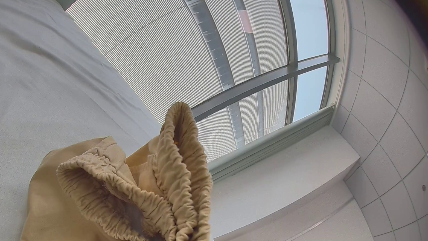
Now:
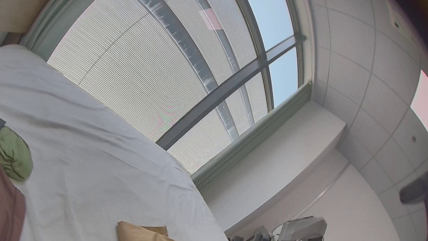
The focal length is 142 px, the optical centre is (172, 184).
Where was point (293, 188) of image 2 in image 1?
[290, 211]
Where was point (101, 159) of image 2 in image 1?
[80, 103]
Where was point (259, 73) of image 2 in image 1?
[285, 83]
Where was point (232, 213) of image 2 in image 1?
[223, 222]
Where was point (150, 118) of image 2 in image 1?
[160, 98]
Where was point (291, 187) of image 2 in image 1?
[289, 209]
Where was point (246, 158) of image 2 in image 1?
[250, 169]
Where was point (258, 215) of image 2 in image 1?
[249, 231]
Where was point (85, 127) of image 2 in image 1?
[77, 69]
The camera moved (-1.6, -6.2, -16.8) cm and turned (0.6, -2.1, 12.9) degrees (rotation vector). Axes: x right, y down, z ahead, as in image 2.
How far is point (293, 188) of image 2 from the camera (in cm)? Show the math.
Same point in image 1: (290, 211)
Lens distortion: too large to triangulate
Depth ≈ 200.7 cm
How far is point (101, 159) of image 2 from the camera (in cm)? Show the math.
Same point in image 1: (80, 103)
Lens distortion: too large to triangulate
Depth ≈ 49.6 cm
